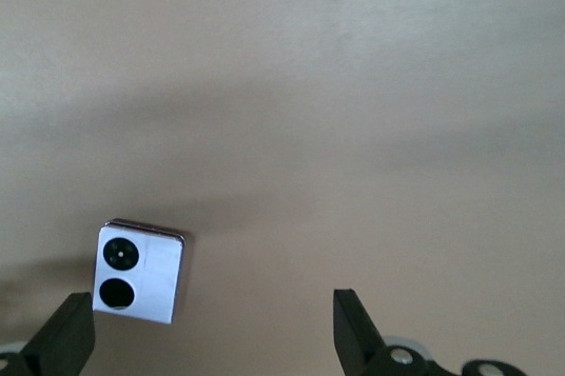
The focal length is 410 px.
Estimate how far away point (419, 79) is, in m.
0.33
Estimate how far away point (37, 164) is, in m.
0.36
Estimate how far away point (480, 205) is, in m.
0.34
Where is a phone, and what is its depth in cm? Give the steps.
Position in the image: (138, 258)
Edge pixels: (129, 316), (144, 224)
Span in the image = √((144 - 129)² + (316 - 224)²) = 93 px
Physical span ≈ 8.6 cm
Distance = focal length × physical span / span in the image = 410 × 8.6 / 93 = 37.9 cm
